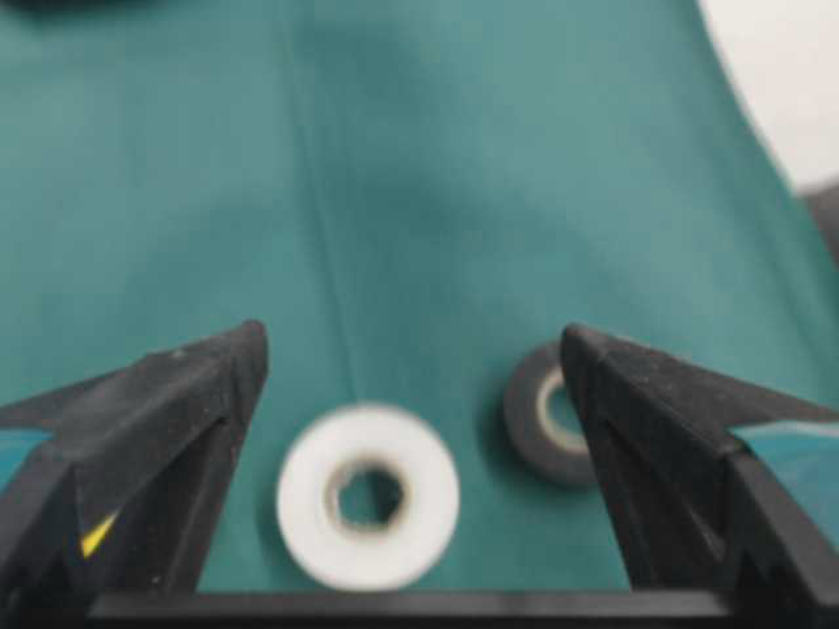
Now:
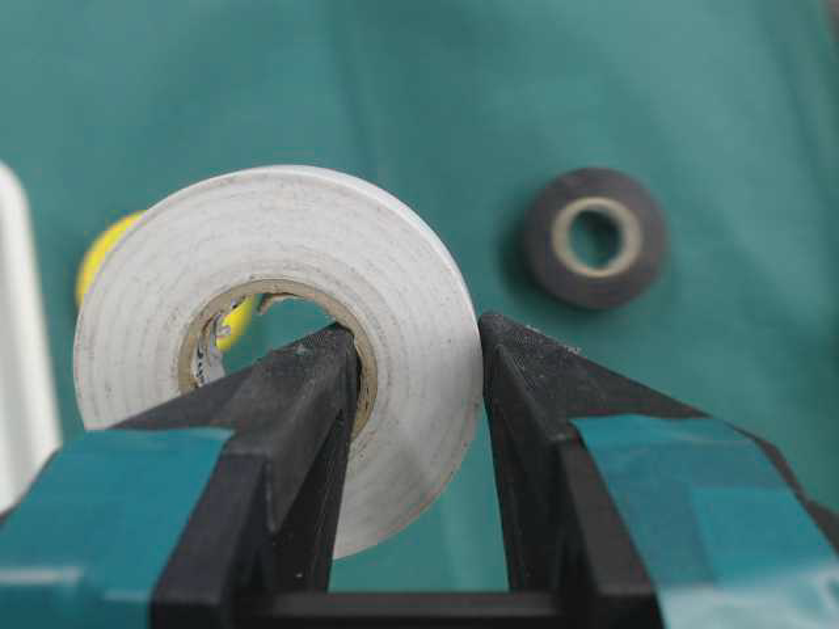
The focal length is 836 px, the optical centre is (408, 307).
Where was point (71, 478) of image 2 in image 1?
on the gripper
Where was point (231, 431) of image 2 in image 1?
on the gripper
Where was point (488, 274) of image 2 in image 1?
[465, 444]
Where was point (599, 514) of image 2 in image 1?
on the gripper
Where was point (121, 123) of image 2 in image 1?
[80, 306]
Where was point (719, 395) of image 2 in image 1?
hidden
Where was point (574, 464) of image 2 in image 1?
on the gripper
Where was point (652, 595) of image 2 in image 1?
on the gripper
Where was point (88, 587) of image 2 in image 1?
on the gripper
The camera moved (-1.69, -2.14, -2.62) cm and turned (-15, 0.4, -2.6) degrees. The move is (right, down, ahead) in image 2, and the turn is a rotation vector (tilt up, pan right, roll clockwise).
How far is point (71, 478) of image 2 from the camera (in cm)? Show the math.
In image 1: it moves with the camera, so can't triangulate
Estimated depth ≈ 8.5 cm
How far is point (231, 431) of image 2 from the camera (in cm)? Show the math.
In image 1: it moves with the camera, so can't triangulate
Estimated depth ≈ 9.8 cm
